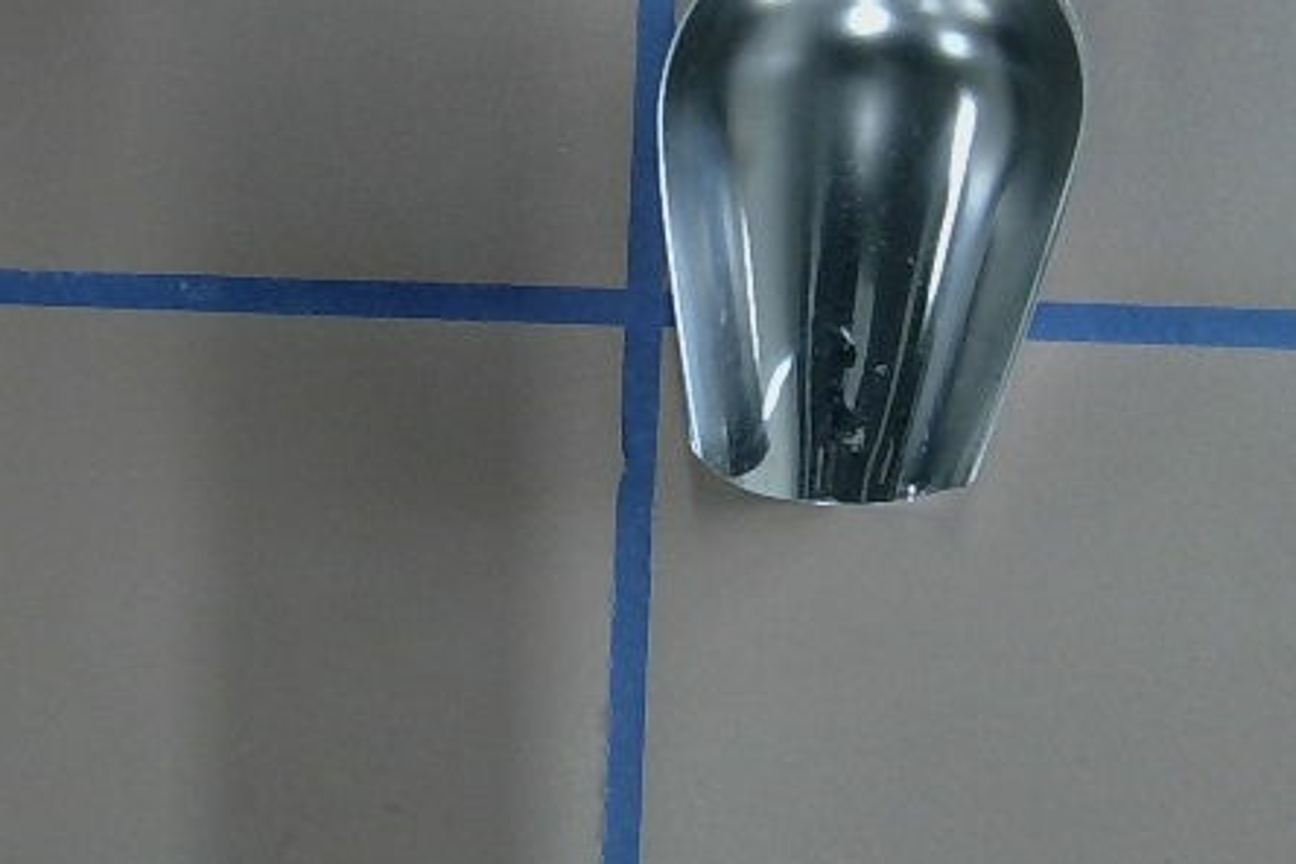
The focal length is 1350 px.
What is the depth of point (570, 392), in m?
0.361
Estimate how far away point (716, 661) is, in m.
0.358
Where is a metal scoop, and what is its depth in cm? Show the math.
Location: (871, 188)
Opposite edges: (664, 84), (1084, 84)
Span in the image = 1084 - 664 = 420 px
Actual span ≈ 9.5 cm
Depth = focal length * actual span / span in the image = 1350 * 9.5 / 420 = 30.5 cm
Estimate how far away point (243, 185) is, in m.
0.368
